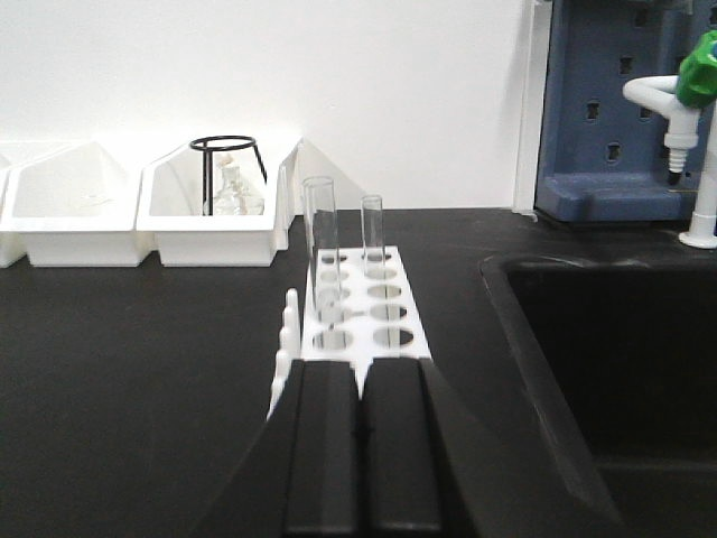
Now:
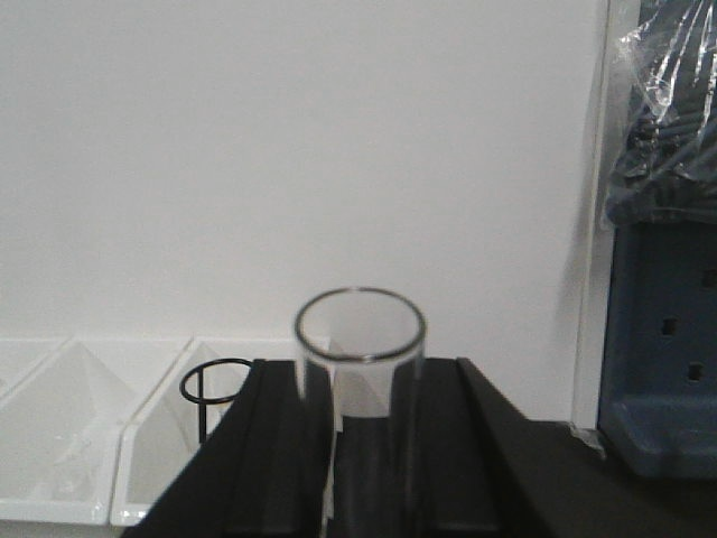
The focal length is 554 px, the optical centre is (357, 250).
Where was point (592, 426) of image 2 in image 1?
[530, 207]
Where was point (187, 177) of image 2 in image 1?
out of view
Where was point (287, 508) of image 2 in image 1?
on the gripper
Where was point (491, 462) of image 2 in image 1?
on the gripper
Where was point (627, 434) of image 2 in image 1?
[555, 194]
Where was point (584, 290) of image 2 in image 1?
[525, 86]
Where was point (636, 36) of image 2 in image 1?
out of view
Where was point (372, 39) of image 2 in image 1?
out of view
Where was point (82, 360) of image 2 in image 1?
[98, 156]
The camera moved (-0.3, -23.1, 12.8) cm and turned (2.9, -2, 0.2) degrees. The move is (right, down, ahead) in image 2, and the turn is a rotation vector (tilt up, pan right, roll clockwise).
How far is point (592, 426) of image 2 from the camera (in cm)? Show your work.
Same point in image 1: (530, 207)
Lens distortion: small
With the camera's turn undone = (530, 207) rotated by (-2.9, 2, -0.2) degrees = (551, 234)
Shift in y = 234 - 426 = -192 px
Pixels from centre = 234 - 250 = -16 px
Depth = (focal length * move down - pixels from centre * move ahead) / shift = (554 * (-23.1) - (-16) * 12.8) / (-192) = (-12797.4 - (-204.8)) / (-192) = -12592.6 / (-192) = 65.6 cm
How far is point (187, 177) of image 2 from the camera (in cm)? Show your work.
Same point in image 1: out of view, so can't triangulate
Depth ≈ 63.5 cm
